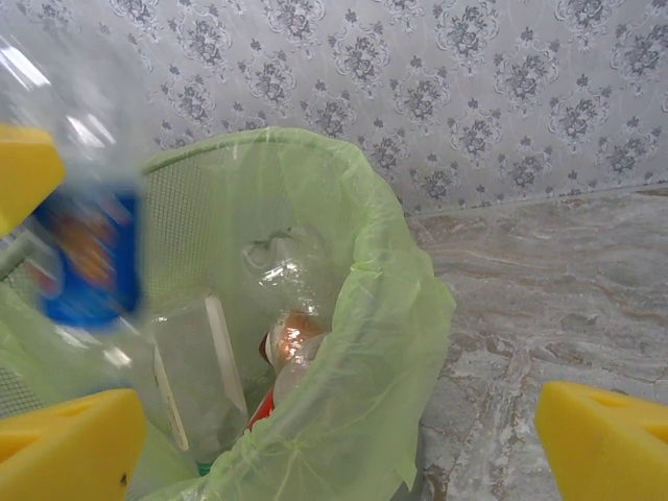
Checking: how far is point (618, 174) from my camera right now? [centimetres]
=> Estimated at 52 centimetres.
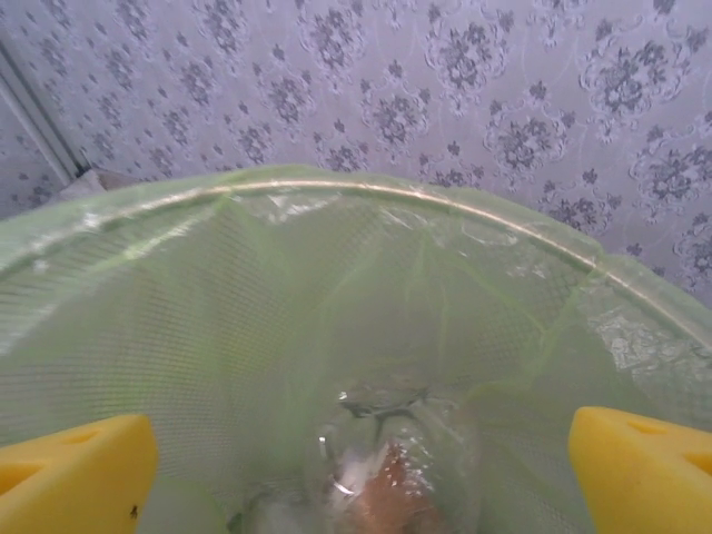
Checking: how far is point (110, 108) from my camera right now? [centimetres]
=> Estimated at 57 centimetres.
